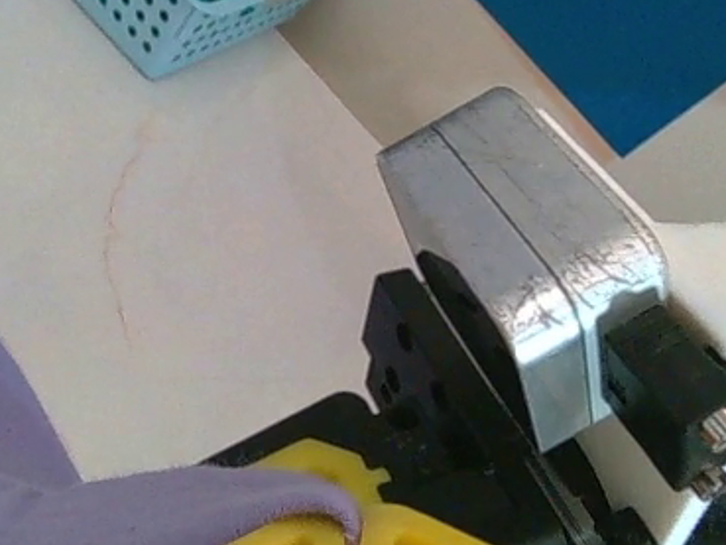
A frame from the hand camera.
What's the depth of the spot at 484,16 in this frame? 63.0 centimeters, roughly.
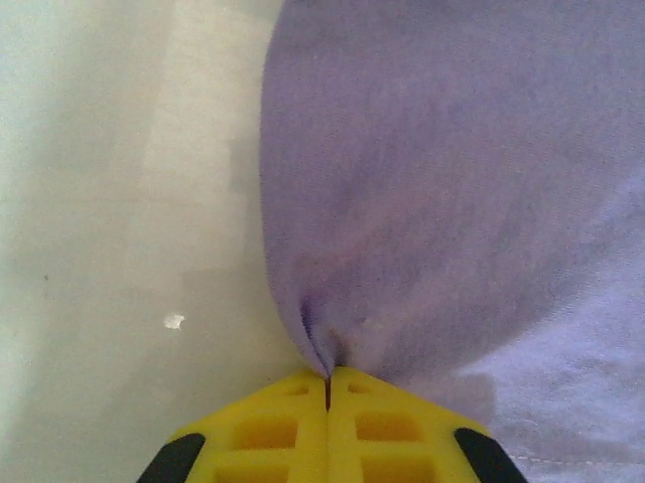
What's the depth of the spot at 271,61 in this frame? 7.9 centimeters, roughly.
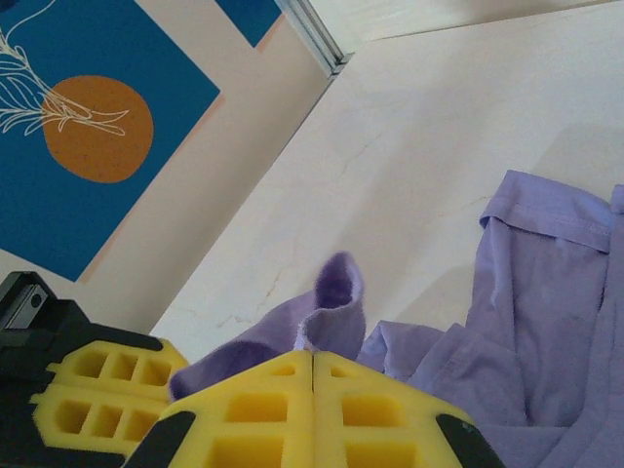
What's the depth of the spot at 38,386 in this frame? 13.4 centimeters, roughly.
